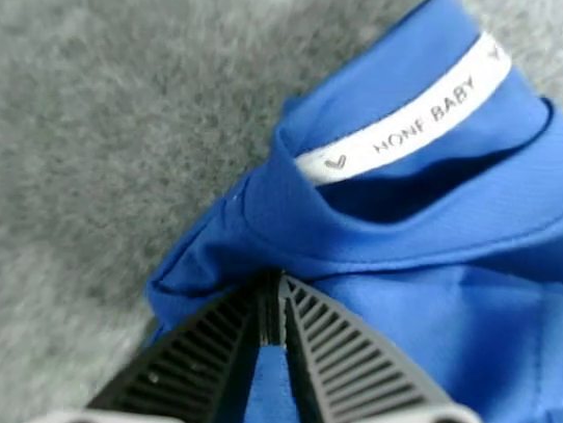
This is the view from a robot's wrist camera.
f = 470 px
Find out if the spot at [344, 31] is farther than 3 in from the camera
Yep

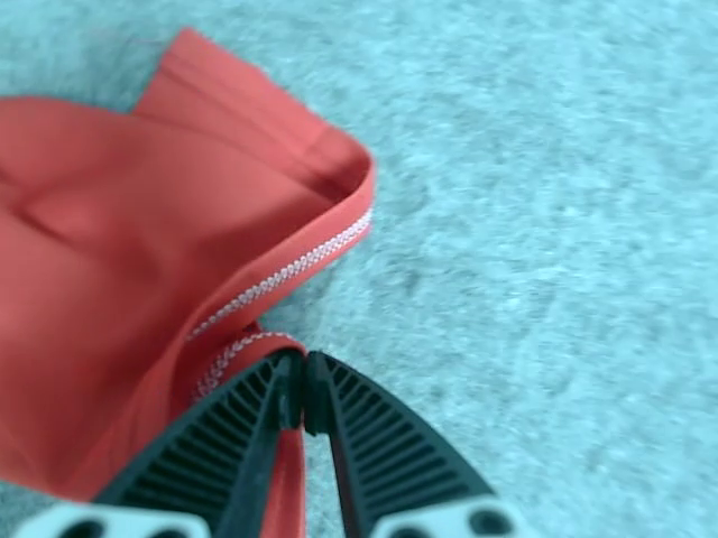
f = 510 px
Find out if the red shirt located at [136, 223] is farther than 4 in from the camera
Yep

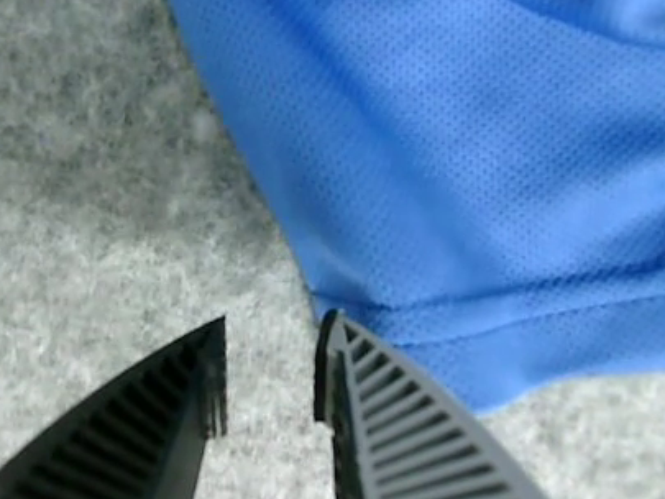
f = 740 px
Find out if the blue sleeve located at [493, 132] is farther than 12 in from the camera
Nope

